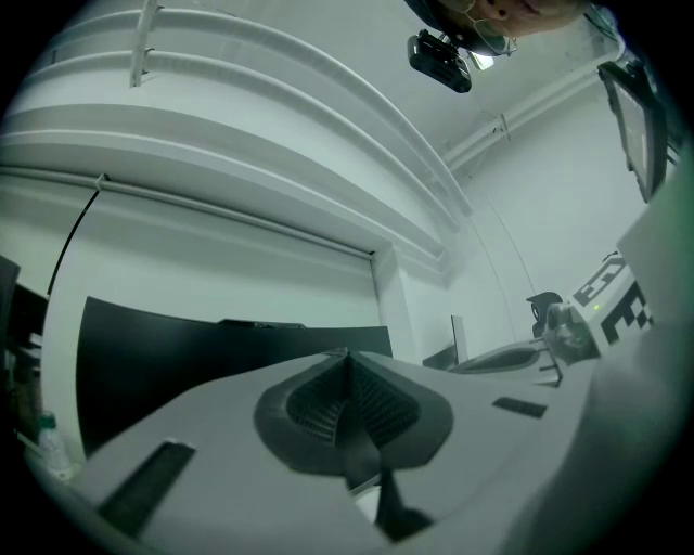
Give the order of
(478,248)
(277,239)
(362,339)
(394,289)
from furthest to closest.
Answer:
(478,248)
(394,289)
(277,239)
(362,339)

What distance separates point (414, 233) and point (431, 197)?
1.322 ft

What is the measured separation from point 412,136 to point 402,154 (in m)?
1.302

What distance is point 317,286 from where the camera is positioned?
0.851 metres

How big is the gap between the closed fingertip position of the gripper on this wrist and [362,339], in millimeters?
207

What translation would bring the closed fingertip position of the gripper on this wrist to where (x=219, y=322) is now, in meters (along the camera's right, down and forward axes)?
(-0.170, 0.007, 0.064)

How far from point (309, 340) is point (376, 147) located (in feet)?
2.953

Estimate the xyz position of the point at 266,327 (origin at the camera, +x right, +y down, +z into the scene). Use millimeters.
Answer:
(-112, 74, 208)

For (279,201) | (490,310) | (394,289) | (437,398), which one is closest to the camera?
(437,398)

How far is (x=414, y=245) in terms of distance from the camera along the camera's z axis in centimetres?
142.6

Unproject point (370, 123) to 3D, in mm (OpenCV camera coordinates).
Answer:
(237, -1549, 1300)

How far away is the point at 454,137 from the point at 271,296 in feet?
8.256

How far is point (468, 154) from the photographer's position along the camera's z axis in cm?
138.5

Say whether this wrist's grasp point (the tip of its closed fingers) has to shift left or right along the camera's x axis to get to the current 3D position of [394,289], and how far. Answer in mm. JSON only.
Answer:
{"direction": "right", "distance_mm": 302}

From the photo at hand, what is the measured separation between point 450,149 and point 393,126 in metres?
1.563

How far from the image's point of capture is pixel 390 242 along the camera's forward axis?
1.141 meters

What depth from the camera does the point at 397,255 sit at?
1.128m

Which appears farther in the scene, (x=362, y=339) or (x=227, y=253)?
(x=227, y=253)

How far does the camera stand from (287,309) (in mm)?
707

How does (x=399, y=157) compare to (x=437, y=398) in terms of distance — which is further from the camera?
(x=399, y=157)

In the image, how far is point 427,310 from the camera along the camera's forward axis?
1.160 metres

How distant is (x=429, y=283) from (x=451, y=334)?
0.536 m

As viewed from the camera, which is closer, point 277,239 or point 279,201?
point 279,201

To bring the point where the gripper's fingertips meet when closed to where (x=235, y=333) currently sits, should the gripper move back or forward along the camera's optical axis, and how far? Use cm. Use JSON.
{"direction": "forward", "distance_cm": 7.0}

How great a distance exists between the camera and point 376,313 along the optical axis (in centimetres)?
105.8

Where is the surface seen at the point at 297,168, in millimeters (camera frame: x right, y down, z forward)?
(-258, -559, 751)

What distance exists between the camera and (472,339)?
1.345 m
